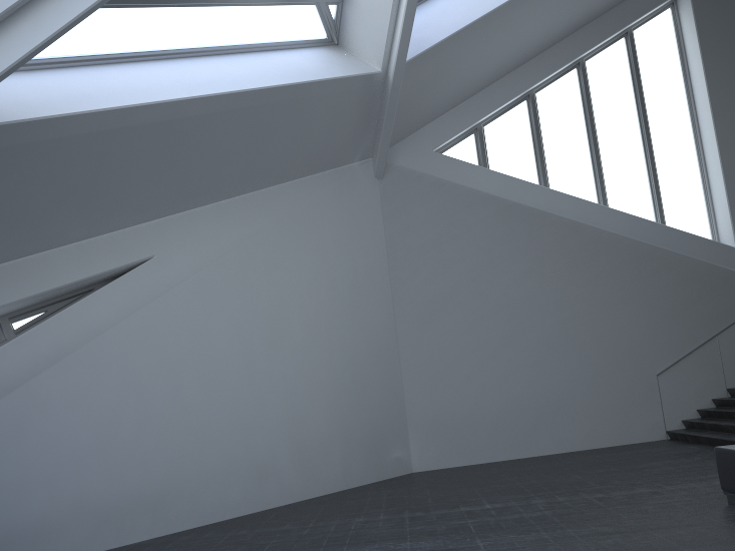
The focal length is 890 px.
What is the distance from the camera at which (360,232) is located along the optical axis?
1634 centimetres

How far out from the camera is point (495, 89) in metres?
18.1

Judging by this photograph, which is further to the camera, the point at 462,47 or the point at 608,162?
the point at 608,162

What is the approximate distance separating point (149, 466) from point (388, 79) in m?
7.86

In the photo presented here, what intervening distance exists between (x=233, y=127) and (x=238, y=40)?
164 centimetres

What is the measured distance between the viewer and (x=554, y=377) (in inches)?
686

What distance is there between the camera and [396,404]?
16.4 meters

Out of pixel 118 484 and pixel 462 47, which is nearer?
pixel 118 484

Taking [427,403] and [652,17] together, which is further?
[652,17]

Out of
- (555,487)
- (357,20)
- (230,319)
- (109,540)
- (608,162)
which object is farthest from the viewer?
(608,162)

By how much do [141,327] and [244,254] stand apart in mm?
2436

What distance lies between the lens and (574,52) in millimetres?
18708

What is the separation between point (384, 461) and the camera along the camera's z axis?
15.7m

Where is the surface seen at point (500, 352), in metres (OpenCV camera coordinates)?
(2.56, 1.47, 17.23)

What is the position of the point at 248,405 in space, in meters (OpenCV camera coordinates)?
(-1.75, 1.90, 12.99)

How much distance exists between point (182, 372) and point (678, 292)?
35.9ft

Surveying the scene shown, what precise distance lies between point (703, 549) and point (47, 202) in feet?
25.5

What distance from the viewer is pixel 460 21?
53.2ft

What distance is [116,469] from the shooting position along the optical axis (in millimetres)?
10806

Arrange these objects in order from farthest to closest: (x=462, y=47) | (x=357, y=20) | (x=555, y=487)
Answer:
(x=462, y=47)
(x=357, y=20)
(x=555, y=487)

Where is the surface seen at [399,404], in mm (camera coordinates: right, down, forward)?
(587, 2372, 16461)

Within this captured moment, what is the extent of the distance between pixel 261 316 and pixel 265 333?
27 cm

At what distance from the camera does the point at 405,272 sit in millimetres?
17031
